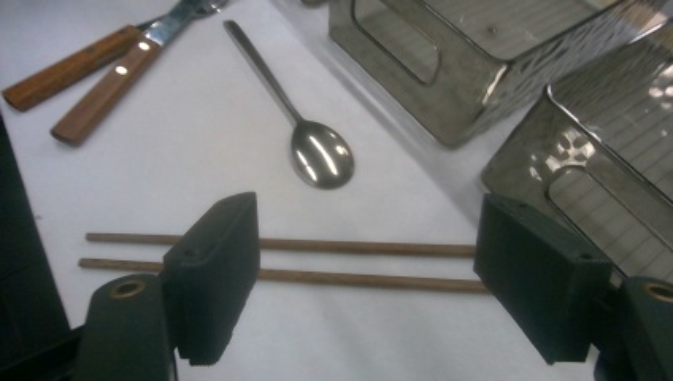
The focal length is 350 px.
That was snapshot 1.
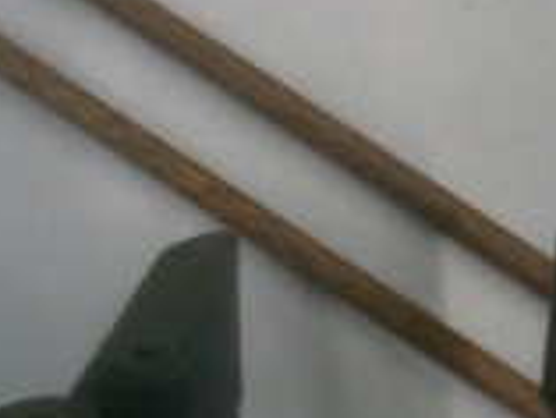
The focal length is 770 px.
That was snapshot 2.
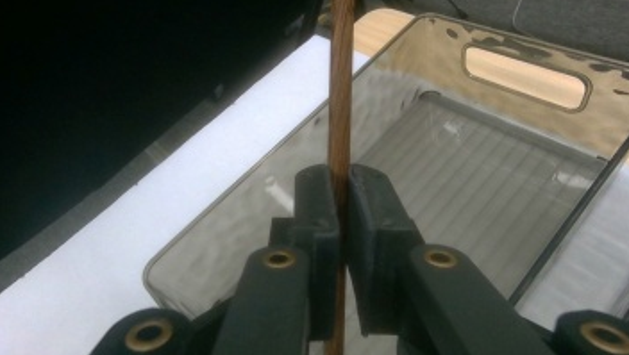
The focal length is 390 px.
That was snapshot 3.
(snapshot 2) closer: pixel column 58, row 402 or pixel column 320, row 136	pixel column 58, row 402
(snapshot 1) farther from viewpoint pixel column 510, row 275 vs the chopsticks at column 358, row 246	chopsticks at column 358, row 246
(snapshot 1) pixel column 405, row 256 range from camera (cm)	20.2
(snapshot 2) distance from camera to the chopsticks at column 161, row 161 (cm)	12.5
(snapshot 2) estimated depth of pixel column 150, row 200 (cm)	12.8
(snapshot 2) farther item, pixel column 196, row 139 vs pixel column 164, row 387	pixel column 196, row 139
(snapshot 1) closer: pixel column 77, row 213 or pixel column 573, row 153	pixel column 573, row 153
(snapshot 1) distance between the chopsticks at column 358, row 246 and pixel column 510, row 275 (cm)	12.2
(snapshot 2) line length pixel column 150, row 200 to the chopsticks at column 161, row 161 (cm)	0.7
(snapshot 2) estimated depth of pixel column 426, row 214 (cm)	13.2
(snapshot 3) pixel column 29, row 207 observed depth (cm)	104.6
